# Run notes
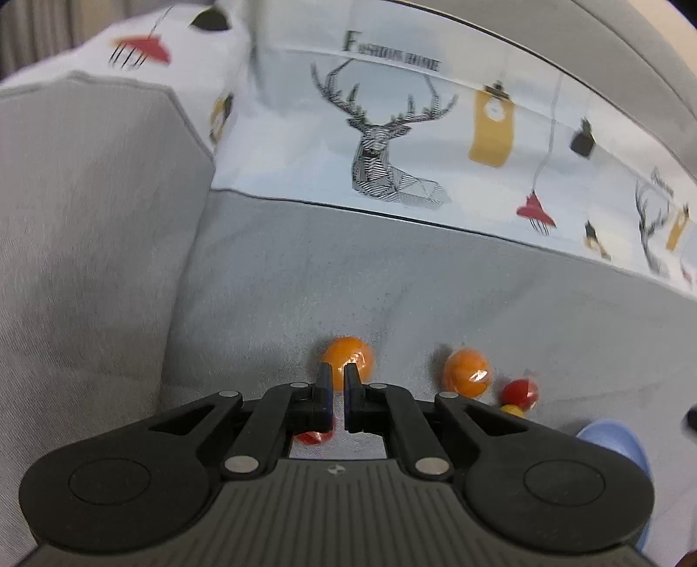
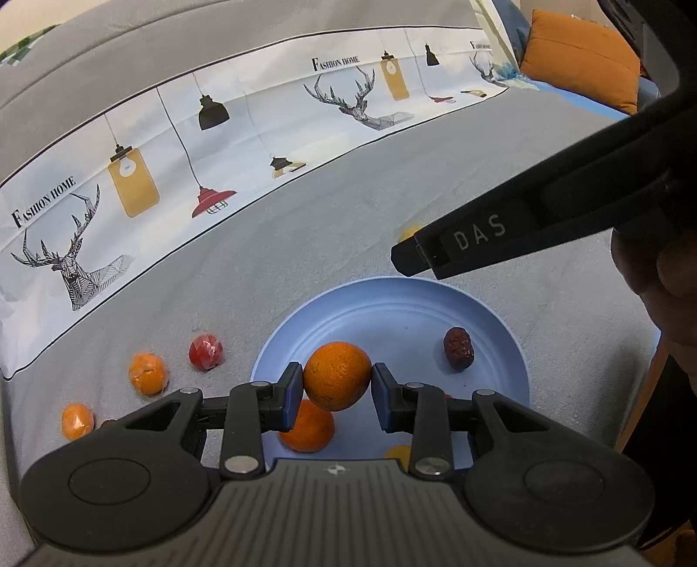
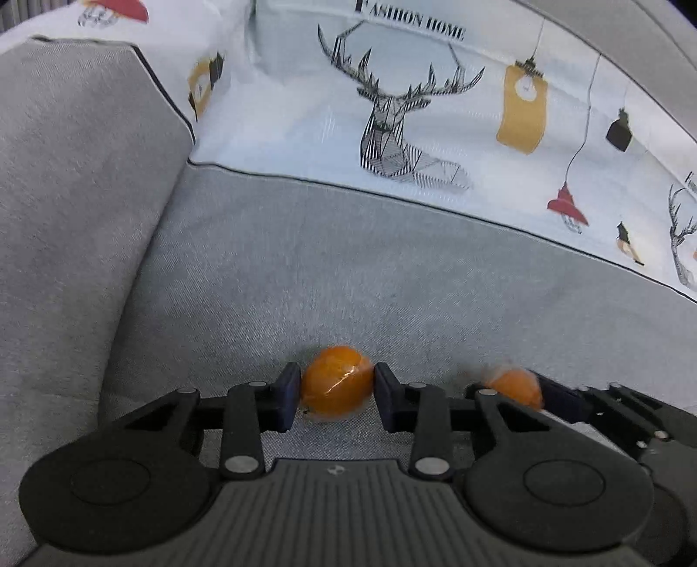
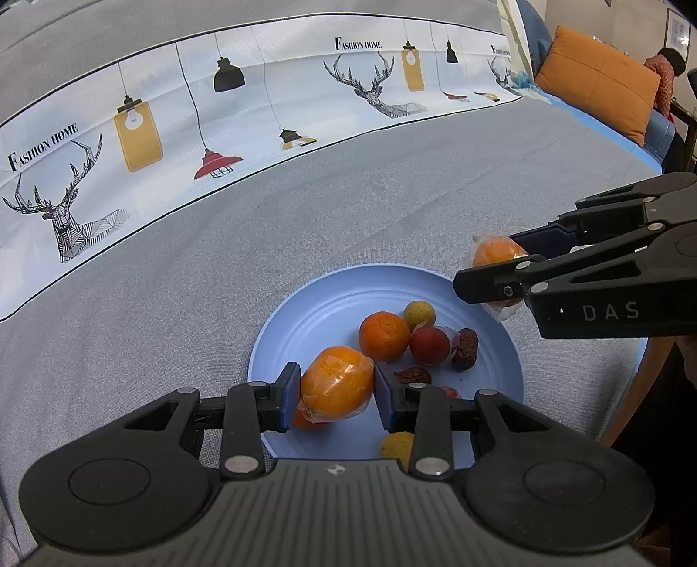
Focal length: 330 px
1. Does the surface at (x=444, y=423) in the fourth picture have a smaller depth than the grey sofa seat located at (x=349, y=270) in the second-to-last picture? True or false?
true
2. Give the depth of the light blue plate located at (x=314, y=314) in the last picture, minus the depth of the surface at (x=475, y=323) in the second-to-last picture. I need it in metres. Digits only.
0.036
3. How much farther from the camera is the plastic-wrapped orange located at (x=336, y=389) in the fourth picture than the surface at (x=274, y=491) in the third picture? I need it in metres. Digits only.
0.085
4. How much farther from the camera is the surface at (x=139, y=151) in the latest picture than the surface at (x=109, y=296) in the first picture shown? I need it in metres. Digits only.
0.231
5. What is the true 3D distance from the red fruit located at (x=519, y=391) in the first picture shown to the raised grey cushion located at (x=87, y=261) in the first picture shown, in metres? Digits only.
0.325
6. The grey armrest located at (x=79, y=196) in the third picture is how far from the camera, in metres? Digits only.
0.125
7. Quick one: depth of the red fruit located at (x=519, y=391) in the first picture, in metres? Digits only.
0.236
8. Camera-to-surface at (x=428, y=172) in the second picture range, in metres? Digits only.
0.442
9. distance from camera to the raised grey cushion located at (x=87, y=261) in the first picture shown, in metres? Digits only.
0.139
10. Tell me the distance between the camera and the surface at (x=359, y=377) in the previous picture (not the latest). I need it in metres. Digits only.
0.142
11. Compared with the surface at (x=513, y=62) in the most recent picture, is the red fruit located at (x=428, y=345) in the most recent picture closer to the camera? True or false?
true
